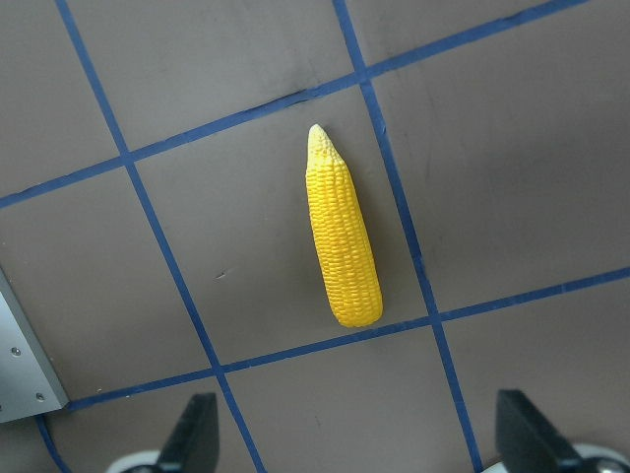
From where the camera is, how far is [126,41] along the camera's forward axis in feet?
1.352

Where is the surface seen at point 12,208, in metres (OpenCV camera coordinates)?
(-0.319, -0.028, 0.472)

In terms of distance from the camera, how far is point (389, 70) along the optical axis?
0.394 m

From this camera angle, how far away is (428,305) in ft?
1.474

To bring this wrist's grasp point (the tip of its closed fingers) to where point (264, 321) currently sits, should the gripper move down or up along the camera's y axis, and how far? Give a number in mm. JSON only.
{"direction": "down", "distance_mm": 31}

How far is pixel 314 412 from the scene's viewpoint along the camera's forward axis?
0.498 meters

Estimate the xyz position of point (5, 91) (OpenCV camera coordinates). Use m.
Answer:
(-0.304, -0.140, 0.438)

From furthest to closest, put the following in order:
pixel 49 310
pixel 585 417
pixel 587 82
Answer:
pixel 49 310, pixel 585 417, pixel 587 82

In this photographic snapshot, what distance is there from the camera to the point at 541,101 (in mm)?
386

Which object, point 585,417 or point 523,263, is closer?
point 523,263

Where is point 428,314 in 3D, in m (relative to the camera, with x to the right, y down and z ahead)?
(0.109, 0.078, 0.452)

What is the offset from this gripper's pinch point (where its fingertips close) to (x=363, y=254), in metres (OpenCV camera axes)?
(0.027, -0.042, 0.240)

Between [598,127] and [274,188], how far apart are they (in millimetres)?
289

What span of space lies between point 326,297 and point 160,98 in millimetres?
247

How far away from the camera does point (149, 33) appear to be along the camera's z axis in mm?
408

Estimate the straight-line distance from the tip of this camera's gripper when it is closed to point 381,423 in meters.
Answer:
0.365

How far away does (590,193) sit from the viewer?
0.402 meters

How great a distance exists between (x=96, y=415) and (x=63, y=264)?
0.615ft

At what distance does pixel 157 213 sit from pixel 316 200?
17.1cm

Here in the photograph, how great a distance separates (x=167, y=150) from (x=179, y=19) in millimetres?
117

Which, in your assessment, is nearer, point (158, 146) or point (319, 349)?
point (158, 146)

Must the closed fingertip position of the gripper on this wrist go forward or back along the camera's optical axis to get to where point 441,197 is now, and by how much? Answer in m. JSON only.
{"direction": "forward", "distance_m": 0.258}

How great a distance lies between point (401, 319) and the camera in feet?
1.498

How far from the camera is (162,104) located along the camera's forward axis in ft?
1.391

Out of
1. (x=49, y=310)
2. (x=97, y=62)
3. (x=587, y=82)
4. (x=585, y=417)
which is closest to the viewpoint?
(x=587, y=82)

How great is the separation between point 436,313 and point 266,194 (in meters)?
0.204

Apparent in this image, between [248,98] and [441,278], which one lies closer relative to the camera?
[248,98]
